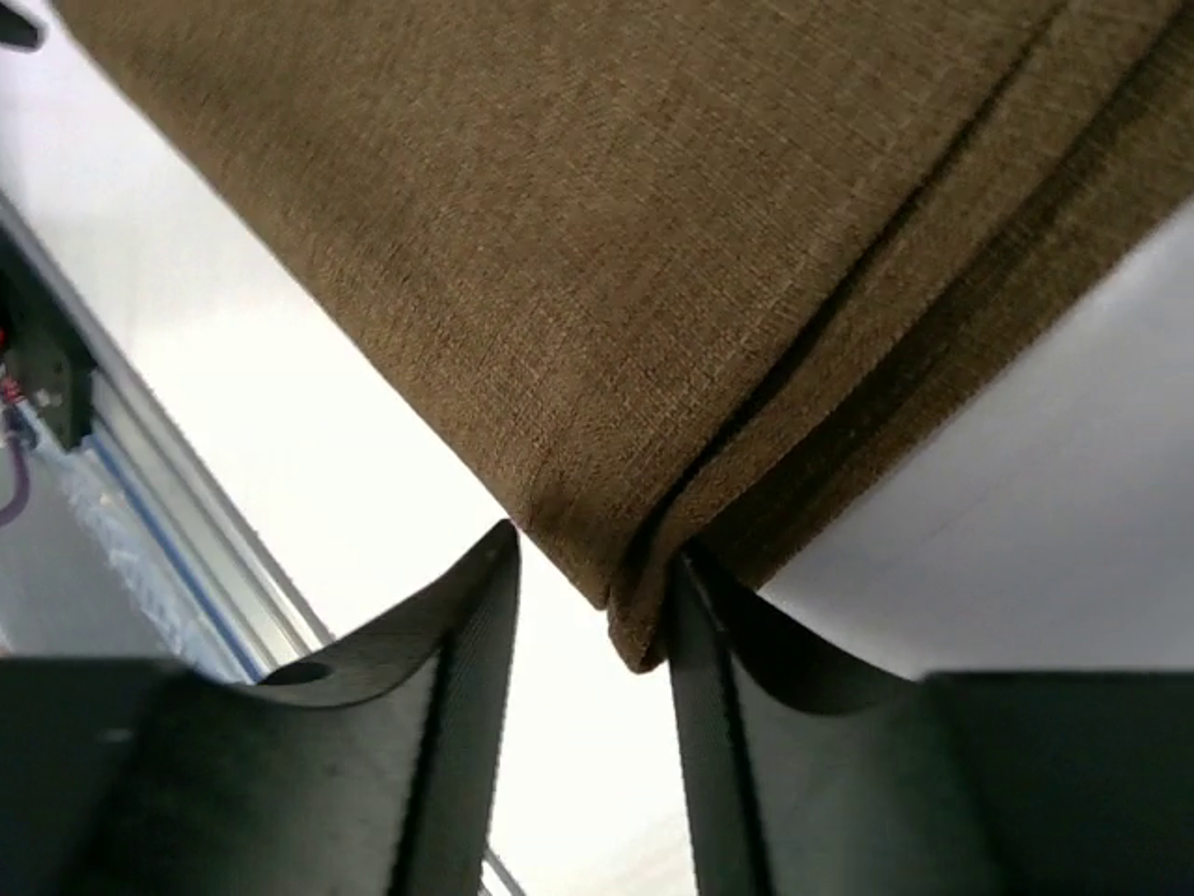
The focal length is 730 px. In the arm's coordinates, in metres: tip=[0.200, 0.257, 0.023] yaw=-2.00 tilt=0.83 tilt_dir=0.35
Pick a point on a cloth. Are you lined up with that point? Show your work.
Cloth: at (681, 256)
Spot straight below the gripper: (586, 535)
Gap right in the picture ≈ 0.018 m
Gap up in the picture ≈ 0.055 m
Picture right, in the arm's axes = (cos(yaw), sin(yaw)) = (cos(-2.00), sin(-2.00)) = (-0.416, -0.909)
Picture up, in the arm's axes = (-sin(yaw), cos(yaw)) = (0.909, -0.416)
Move = gap right × picture right + gap up × picture up = 0.018 × (-0.416, -0.909) + 0.055 × (0.909, -0.416) = (0.043, -0.039) m
New position = tip + move = (0.200, 0.257) + (0.043, -0.039) = (0.243, 0.218) m
Distance to move = √(0.043² + (-0.039)²) = 0.058 m
Lined up (within 0.02 m)? 0.058 ≥ 0.02, so no
